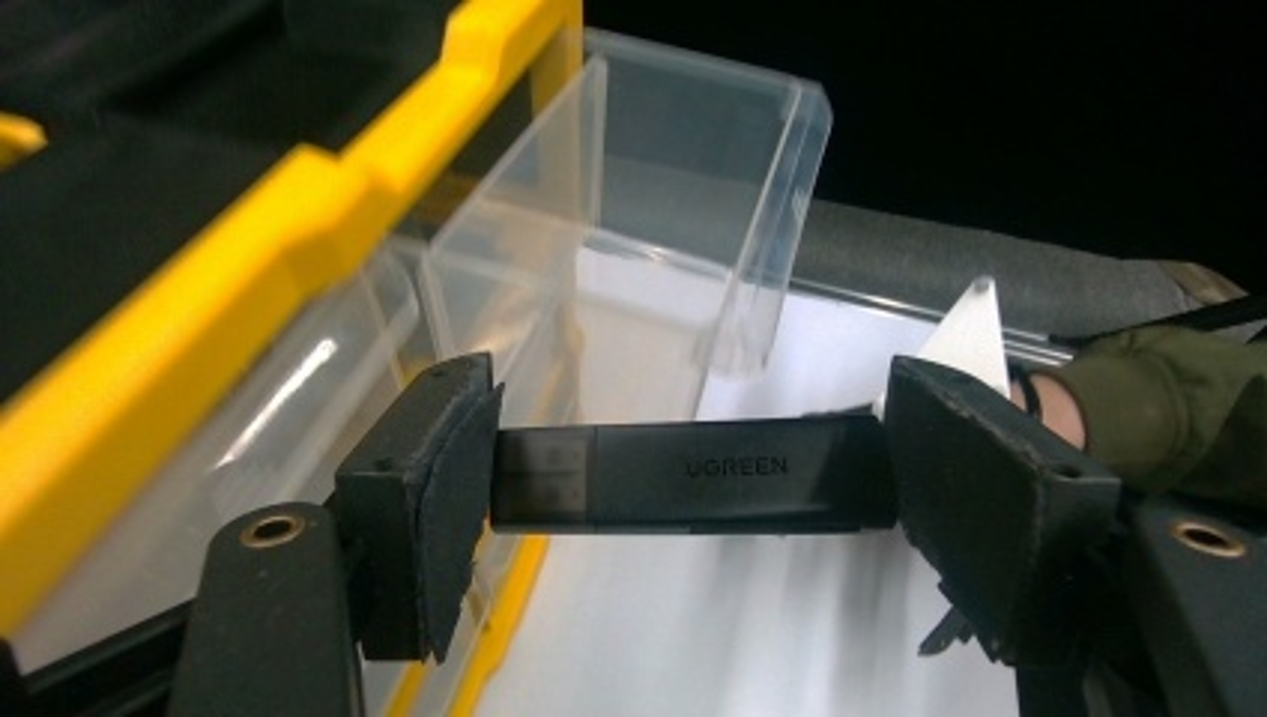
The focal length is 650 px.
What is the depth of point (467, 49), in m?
0.175
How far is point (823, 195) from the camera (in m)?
1.537
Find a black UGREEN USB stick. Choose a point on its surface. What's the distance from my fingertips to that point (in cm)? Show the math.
Where the fingertips would meet: pixel (688, 402), depth ≈ 11.4 cm
Black UGREEN USB stick: pixel (781, 476), depth ≈ 8.4 cm
Forward = object depth - fingertip depth = 8.4 - 11.4 = -3.0 cm
Right of the fingertips ≈ 0.9 cm
Down from the fingertips ≈ 0.8 cm
Straight-line distance = sqrt(forward^2 + right^2 + down^2) = sqrt((-3.0)^2 + 0.9^2 + 0.8^2) = 3.2 cm
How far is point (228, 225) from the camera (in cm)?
11.9
